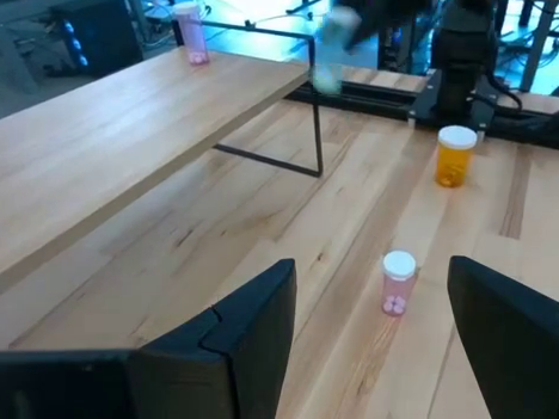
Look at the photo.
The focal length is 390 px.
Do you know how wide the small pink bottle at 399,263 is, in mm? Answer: Approximately 26 mm
